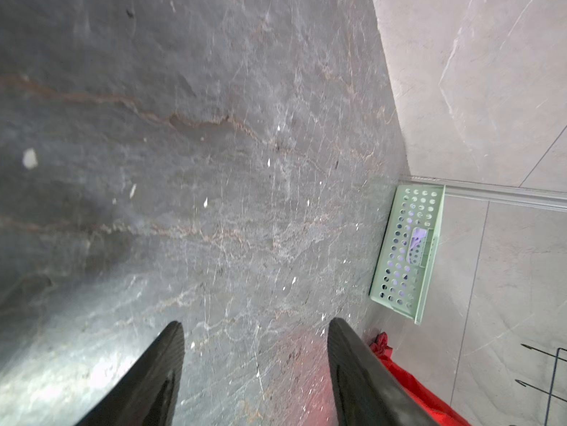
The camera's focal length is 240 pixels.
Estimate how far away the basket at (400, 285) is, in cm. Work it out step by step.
Real span ≈ 24.2 cm
Edge pixels: (394, 310), (425, 184)
Span in pixels = √((425 - 394)² + (310 - 184)²) = 130 px
Distance = focal length × real span / span in pixels = 240 × 24.2 / 130 = 44.7 cm
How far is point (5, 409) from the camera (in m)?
0.082
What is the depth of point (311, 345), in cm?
28.7
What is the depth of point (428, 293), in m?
0.694
